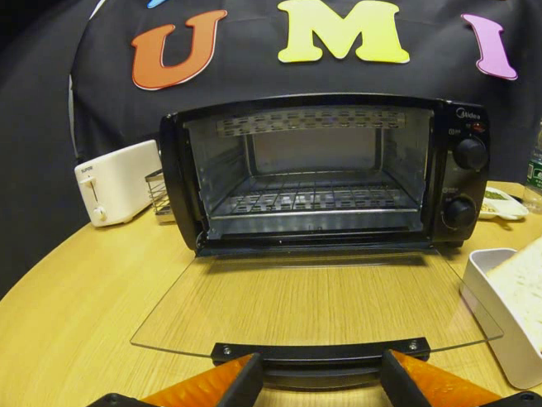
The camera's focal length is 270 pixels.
The estimated depth of the black electric oven located at column 329, row 170 from the camera is 0.45 metres.
From the viewpoint of this photo, the divided snack plate located at column 502, row 203 is 0.32 metres away.
Relative to the camera, the white dish located at column 511, row 340 sits at a depth of 0.10 metres.
